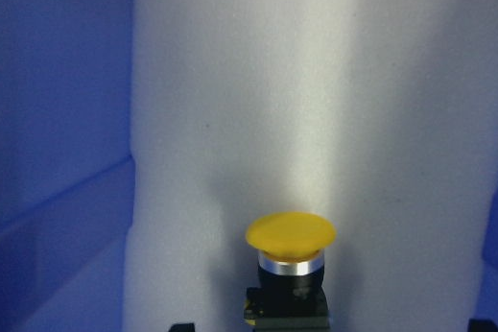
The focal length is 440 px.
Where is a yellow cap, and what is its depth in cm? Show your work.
Position in the image: (291, 236)
Opposite edges: (246, 236), (335, 236)
Apparent size = 335 - 246 = 89 px
Physical size ≈ 3.9 cm
Depth = focal length * physical size / apparent size = 440 * 3.9 / 89 = 19.3 cm
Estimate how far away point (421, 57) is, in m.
0.200
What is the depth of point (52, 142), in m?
0.134
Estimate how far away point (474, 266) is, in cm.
22.0
